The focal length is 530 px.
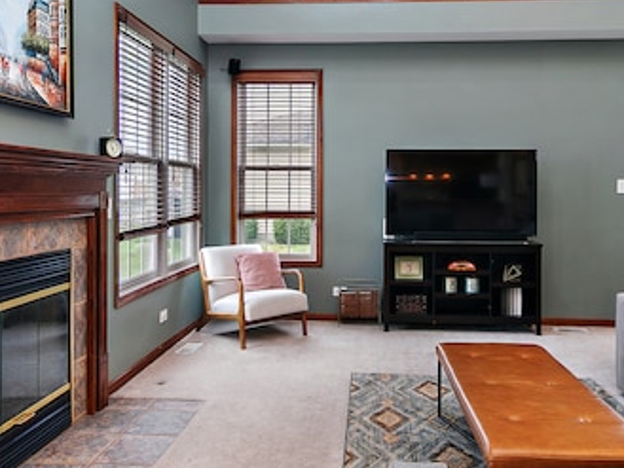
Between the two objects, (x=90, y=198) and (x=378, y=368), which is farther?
(x=378, y=368)

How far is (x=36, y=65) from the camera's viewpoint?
2.65 meters

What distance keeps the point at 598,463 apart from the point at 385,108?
156 inches

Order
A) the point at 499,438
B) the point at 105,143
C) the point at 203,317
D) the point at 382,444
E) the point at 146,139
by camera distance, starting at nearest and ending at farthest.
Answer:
the point at 499,438 < the point at 382,444 < the point at 105,143 < the point at 146,139 < the point at 203,317

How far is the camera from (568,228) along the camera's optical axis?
4.92 m

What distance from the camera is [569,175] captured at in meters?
4.89

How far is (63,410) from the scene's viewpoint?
291cm

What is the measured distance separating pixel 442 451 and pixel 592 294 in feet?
10.5

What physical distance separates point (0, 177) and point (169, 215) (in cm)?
203

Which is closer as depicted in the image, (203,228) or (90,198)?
(90,198)

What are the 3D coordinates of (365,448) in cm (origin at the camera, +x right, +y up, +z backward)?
(27, -103, -260)

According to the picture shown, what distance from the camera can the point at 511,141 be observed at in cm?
495

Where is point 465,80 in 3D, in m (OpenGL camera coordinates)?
(1.51, 1.50, -4.98)

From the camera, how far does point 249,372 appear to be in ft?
12.3

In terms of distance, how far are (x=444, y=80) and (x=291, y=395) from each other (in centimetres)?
332

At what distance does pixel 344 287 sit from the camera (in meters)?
5.18

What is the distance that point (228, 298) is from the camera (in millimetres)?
4607

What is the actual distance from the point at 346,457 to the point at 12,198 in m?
1.90

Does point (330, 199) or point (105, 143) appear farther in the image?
point (330, 199)

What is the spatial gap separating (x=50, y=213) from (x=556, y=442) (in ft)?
7.99

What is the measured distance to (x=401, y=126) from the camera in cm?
509

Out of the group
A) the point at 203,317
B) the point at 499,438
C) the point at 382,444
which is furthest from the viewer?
the point at 203,317

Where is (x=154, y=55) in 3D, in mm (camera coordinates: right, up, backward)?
(-1172, 1358, -4045)
